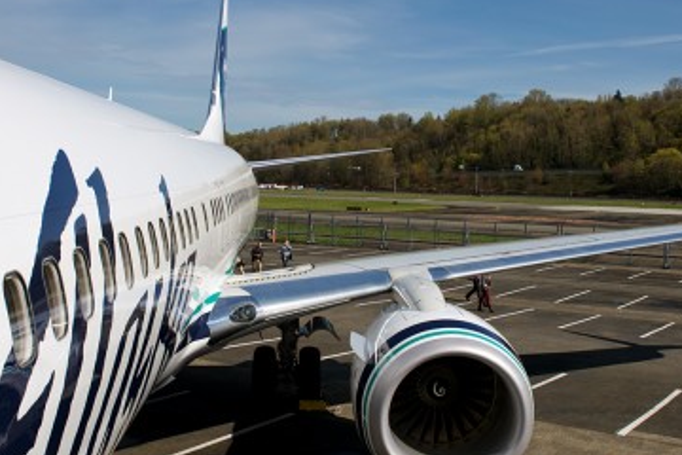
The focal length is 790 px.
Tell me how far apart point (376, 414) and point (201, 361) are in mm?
8337

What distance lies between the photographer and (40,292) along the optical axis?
4086mm

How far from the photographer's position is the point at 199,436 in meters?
10.8

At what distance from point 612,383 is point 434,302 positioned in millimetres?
7080

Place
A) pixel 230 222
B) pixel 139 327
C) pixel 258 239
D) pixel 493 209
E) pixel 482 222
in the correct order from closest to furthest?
pixel 139 327
pixel 230 222
pixel 258 239
pixel 482 222
pixel 493 209

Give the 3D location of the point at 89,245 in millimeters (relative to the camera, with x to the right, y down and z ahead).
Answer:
(-1640, 118, 5069)

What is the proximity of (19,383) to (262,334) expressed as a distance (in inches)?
546

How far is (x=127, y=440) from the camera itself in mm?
10499

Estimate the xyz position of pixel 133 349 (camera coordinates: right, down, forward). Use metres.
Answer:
(-1.68, 0.99, 6.33)

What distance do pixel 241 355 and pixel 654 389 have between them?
7560mm

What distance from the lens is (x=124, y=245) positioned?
608 centimetres

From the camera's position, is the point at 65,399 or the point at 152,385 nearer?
the point at 65,399

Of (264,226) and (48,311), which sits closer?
(48,311)

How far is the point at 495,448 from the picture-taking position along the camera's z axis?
7571 millimetres

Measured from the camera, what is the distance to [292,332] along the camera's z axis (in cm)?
1236

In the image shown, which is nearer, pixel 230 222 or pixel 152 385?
pixel 152 385

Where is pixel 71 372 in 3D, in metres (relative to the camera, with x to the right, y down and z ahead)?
(-1.59, 0.85, 4.58)

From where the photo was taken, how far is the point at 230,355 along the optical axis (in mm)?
15752

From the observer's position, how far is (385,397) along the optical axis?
24.3ft

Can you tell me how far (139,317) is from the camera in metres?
6.50

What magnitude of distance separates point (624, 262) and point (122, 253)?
100 ft

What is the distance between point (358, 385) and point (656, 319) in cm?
1522

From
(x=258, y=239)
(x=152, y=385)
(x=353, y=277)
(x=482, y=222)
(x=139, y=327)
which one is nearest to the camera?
(x=139, y=327)
